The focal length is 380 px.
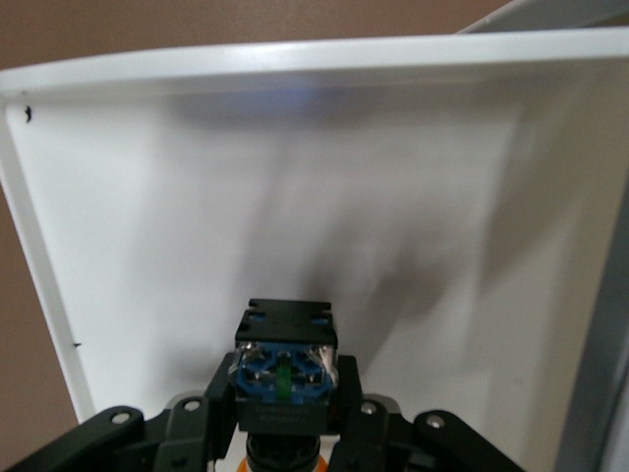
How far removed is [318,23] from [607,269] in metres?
0.274

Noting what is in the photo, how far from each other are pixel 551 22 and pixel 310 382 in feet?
0.450

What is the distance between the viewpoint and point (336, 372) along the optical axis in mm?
128

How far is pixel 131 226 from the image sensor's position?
0.451 feet

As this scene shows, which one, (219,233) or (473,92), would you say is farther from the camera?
(219,233)

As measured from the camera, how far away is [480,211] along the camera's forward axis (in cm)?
14.3

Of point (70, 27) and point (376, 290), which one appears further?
point (70, 27)

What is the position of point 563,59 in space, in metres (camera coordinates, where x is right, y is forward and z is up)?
(0.048, 0.073, 0.035)

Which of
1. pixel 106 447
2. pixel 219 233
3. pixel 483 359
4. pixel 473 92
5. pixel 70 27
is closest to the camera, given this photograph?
pixel 106 447

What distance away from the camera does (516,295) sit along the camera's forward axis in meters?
0.155

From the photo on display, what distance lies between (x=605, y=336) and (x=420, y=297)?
0.214ft

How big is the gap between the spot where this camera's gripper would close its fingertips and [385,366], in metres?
0.042

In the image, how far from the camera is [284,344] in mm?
128

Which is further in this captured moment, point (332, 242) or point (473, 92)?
point (332, 242)

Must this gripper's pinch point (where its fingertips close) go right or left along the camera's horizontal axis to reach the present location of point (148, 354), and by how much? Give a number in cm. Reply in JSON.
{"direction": "left", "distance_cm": 5.9}

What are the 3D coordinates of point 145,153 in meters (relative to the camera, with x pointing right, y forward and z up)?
(-0.058, 0.129, 0.029)

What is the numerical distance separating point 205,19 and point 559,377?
334 mm

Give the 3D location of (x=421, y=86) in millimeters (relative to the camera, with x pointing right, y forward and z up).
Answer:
(32, 117, 47)

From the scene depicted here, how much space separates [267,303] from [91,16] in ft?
0.973

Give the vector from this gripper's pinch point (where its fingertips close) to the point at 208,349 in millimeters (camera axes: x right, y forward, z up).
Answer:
(-34, -6, 13)

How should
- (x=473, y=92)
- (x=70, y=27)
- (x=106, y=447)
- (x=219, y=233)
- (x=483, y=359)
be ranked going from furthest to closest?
(x=70, y=27) > (x=483, y=359) > (x=219, y=233) > (x=473, y=92) > (x=106, y=447)

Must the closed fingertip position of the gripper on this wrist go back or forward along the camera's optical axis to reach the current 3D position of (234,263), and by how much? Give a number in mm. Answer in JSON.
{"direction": "back", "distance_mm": 19}

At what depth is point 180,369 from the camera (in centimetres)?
16.0

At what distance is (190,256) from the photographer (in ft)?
0.469

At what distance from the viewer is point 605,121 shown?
0.118 m

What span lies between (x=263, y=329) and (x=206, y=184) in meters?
0.055

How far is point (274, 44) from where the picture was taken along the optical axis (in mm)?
74
